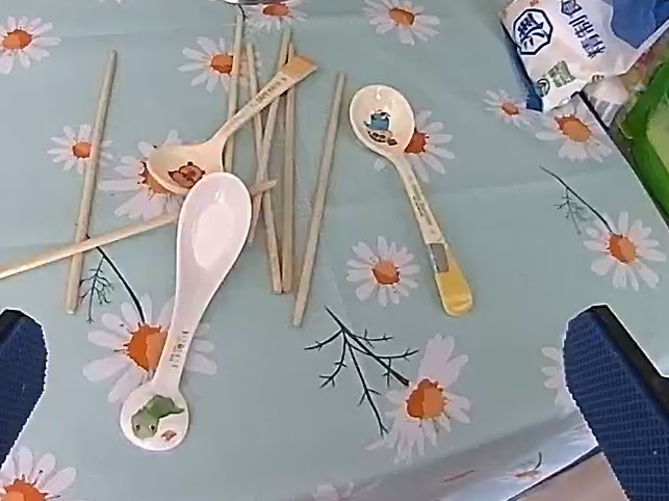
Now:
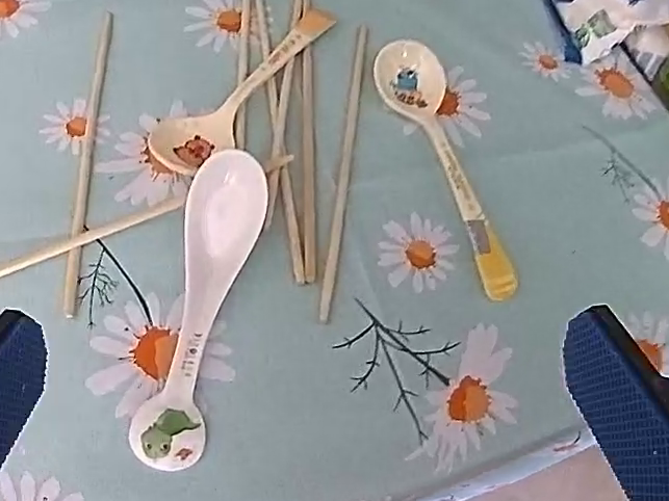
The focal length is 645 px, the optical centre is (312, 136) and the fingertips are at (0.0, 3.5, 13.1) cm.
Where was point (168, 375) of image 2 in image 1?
[157, 366]
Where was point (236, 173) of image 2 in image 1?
[225, 193]
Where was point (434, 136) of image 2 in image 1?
[402, 171]
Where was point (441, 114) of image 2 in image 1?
[409, 152]
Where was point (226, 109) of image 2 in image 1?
[216, 140]
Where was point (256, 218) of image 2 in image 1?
[240, 235]
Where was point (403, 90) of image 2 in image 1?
[375, 130]
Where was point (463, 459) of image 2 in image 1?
[420, 453]
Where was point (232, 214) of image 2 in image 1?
[219, 229]
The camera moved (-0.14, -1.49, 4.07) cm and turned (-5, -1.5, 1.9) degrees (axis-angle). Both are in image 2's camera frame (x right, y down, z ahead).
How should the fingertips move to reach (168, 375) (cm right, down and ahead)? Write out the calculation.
In image 1: (157, 366)
Lens distortion: large, but it mostly cancels out here
Without the rotation = (157, 366) rotated by (5, 1.5, -1.9) degrees = (185, 308)
Shift in y = 308 − 375 = -67 px
Pixels from centre = 308 − 136 = 172 px
Depth = (focal length × move down − pixels from centre × move ahead) ÷ shift = (645 × (-1.49) − 172 × 4.07) ÷ (-67) = (-961.05 − 700.04) ÷ (-67) = -1661.09 ÷ (-67) = 24.8 cm
Right of the camera ≈ -6.0 cm
Down from the camera ≈ 9.9 cm
Offset = (right, down, depth) − fingertips = (-6.0, 9.9, 24.8) − (0.0, 3.5, 13.1) = (-6.0, 6.4, 11.7) cm
Between the fingers? no
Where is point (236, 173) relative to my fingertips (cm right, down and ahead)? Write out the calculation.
In image 1: (225, 193)
Lens distortion: small
Without the rotation = (225, 193) rotated by (5, 1.5, -1.9) degrees = (243, 139)
Shift in y = 139 − 173 = -34 px
Pixels from centre = 139 − 136 = 3 px
Depth = (focal length × move down − pixels from centre × move ahead) ÷ shift = (645 × (-1.49) − 3 × 4.07) ÷ (-34) = (-961.05 − 12.21) ÷ (-34) = -973.26 ÷ (-34) = 28.6 cm
Right of the camera = (x − centre x) × depth ÷ focal length = (236 − 312) × 28.6 ÷ 645 = -3.4 cm
Down from the camera = (y − centre y) × depth ÷ focal length = (173 − 136) × 28.6 ÷ 645 = 1.6 cm
Offset = (right, down, depth) − fingertips = (-3.4, 1.6, 28.6) − (0.0, 3.5, 13.1) = (-3.4, -1.9, 15.5) cm
Between the fingers? no
